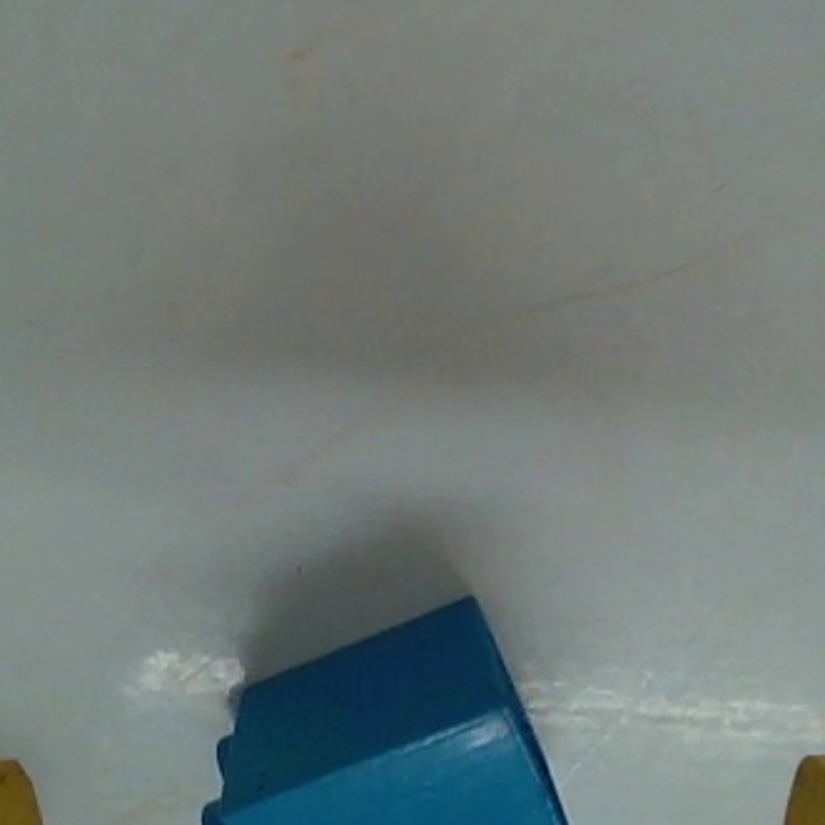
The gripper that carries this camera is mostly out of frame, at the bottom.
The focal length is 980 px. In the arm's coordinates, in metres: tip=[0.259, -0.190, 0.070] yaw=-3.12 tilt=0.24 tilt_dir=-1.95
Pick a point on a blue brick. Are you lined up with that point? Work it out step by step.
Blue brick: pixel (390, 818)
Going straight down, the gripper lands at: (375, 599)
Offset right in the image ≈ 0.000 m
Offset up in the image ≈ -0.016 m
Image right, in the arm's axes = (cos(yaw), sin(yaw)) = (cos(-3.12), sin(-3.12)) = (-1.000, -0.022)
Image up, in the arm's axes = (-sin(yaw), cos(yaw)) = (0.022, -1.000)
Move = offset right × image right + offset up × image up = 0.000 × (-1.000, -0.022) + (-0.016) × (0.022, -1.000) = (0.000, 0.016) m
New position = tip + move = (0.259, -0.190) + (0.000, 0.016) = (0.259, -0.174) m
Distance to move = √(0.000² + 0.016²) = 0.016 m
Lined up (within 0.02 m)? 0.016 < 0.02, so yes
